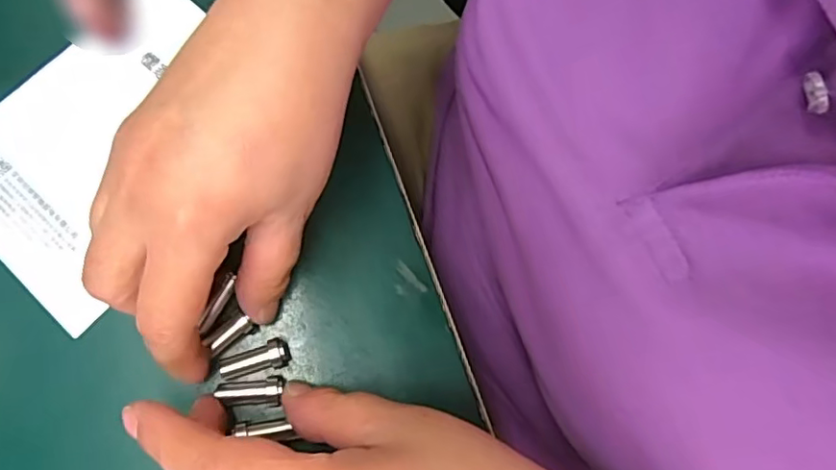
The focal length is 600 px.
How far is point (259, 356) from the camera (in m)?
0.231
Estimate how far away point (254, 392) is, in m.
0.229
